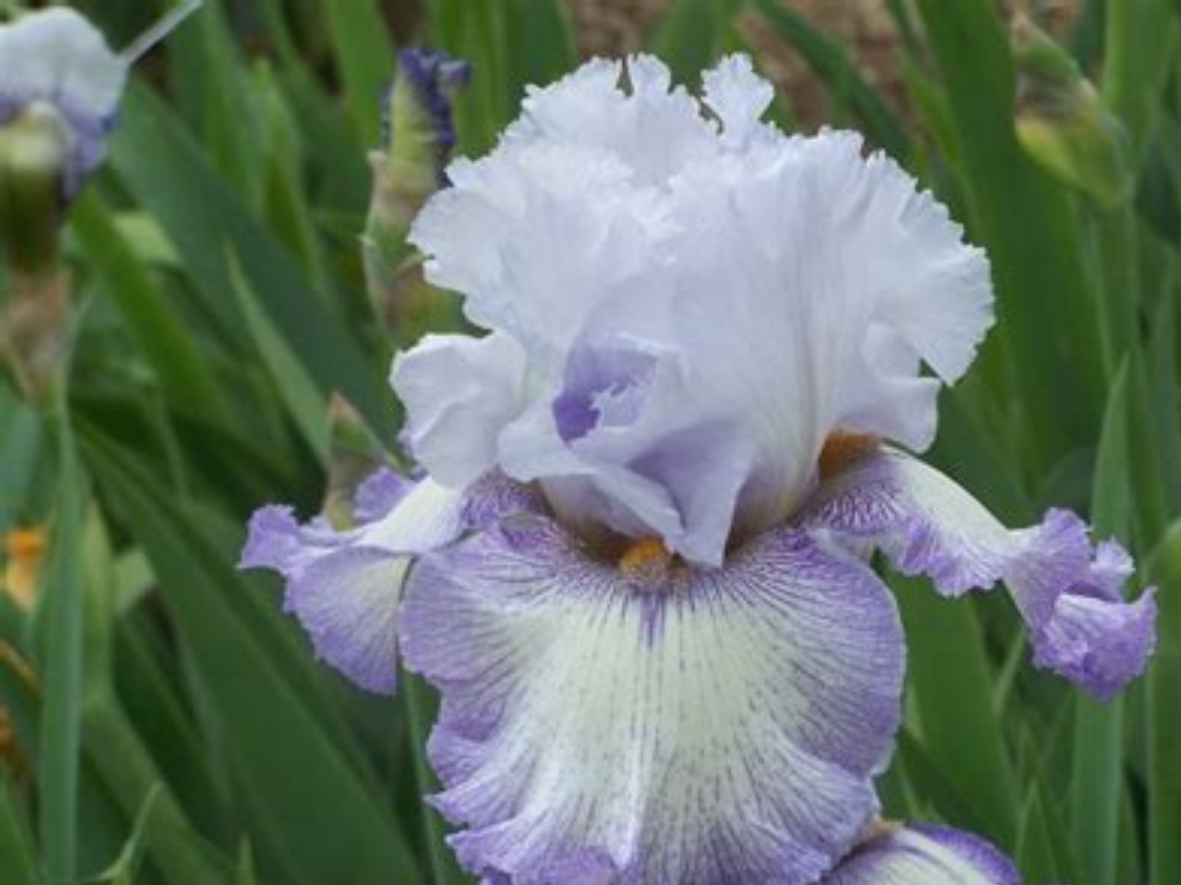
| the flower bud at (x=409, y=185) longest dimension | 60 millimeters |
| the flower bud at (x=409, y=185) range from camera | 788 millimeters |
